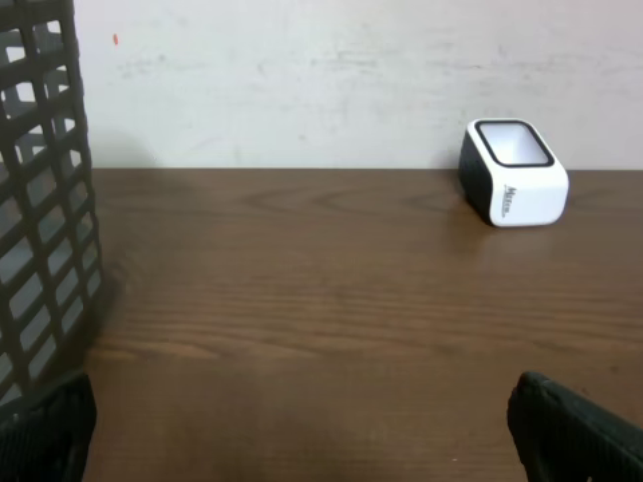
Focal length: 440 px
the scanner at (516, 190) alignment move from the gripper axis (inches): 9 right, 3 down
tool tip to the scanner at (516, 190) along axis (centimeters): 36
